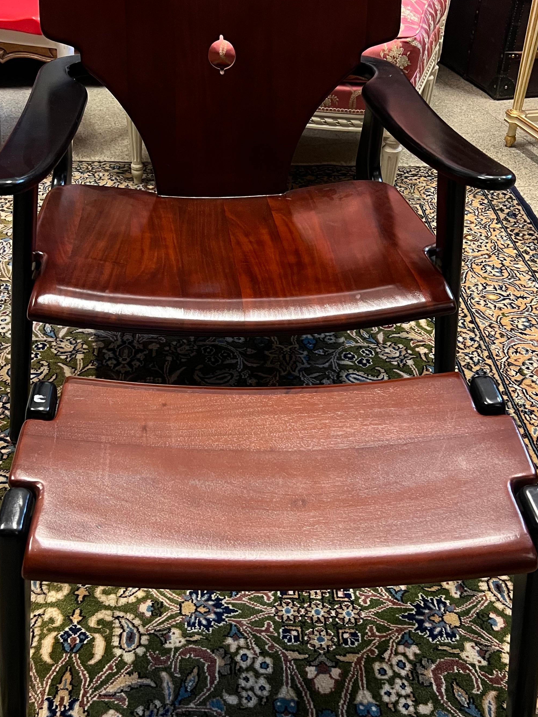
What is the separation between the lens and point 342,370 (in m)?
1.77

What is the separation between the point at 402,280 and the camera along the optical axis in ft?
4.19

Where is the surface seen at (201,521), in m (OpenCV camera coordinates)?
(-0.08, 0.19, 0.90)

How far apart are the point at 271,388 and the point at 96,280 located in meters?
0.35

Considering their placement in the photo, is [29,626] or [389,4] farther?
[389,4]

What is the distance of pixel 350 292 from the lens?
1259 millimetres

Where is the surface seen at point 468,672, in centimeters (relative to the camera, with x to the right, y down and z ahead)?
(31, 49, 121)

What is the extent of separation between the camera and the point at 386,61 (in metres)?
1.60

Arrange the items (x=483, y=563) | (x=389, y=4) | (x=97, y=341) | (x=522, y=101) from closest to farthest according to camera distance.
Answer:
(x=483, y=563) → (x=389, y=4) → (x=97, y=341) → (x=522, y=101)

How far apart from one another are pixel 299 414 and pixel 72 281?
0.44m

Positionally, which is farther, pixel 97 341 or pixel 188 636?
pixel 97 341

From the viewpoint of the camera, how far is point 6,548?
2.83 ft

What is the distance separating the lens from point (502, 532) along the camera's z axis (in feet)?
2.94

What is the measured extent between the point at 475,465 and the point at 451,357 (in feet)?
1.46

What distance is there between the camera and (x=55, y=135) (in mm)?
1192

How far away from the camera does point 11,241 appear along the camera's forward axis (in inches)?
85.7

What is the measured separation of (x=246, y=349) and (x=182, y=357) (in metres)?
0.16

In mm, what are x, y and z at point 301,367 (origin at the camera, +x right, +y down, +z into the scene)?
(75, 20, 1790)

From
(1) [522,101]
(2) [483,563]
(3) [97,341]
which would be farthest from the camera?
(1) [522,101]

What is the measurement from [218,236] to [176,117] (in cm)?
28

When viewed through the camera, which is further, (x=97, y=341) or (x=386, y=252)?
(x=97, y=341)

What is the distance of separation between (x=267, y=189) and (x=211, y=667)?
3.09 ft

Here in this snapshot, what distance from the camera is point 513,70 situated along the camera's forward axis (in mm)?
3238
